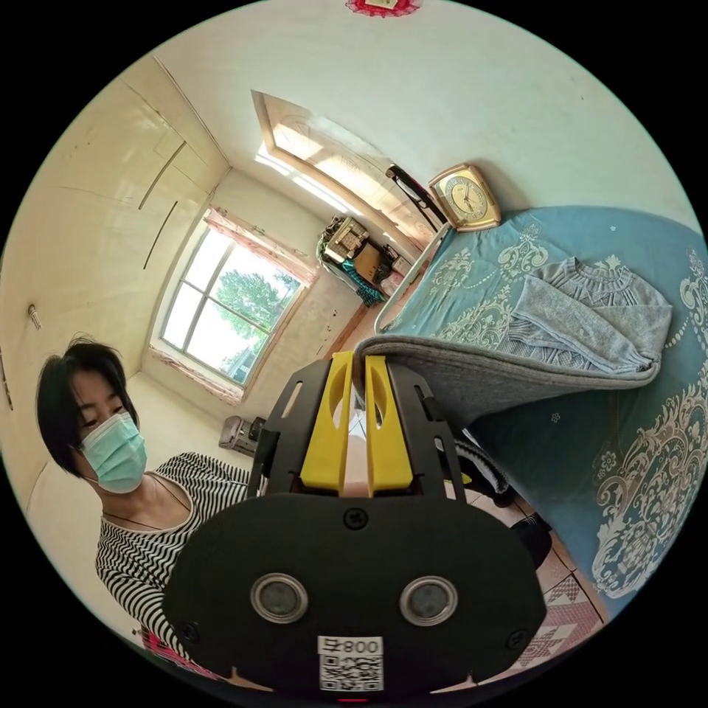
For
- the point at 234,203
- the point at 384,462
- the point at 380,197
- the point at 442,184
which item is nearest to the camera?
the point at 384,462

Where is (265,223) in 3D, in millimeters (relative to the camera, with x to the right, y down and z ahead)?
(-1410, -2106, 2628)

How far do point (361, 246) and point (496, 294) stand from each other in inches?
85.05

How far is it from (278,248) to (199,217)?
1.550 metres

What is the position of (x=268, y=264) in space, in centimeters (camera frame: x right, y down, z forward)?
(-144.2, -156.3, 301.3)

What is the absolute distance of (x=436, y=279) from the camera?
1094 millimetres

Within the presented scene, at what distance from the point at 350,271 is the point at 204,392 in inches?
140.77

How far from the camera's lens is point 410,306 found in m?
1.197

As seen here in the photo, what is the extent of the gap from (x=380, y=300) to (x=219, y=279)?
278.4 cm

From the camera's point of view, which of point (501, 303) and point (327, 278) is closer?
point (501, 303)

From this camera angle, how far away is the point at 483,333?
2.205 ft

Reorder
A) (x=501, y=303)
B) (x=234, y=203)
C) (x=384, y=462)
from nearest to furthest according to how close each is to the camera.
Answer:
(x=384, y=462) → (x=501, y=303) → (x=234, y=203)

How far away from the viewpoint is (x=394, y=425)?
7.6 centimetres

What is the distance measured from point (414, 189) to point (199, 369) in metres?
4.402

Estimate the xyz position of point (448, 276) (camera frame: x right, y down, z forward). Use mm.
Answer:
(503, -455, 1011)

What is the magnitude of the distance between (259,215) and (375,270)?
2.052m

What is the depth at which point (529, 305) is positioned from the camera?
1.693 feet

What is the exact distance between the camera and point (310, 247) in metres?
2.906

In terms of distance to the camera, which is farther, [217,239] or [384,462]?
[217,239]

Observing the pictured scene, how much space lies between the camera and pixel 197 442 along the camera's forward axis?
118.66 inches

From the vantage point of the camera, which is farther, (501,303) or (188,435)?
(188,435)

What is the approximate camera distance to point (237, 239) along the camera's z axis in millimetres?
2607

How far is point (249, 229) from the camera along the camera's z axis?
2580 millimetres
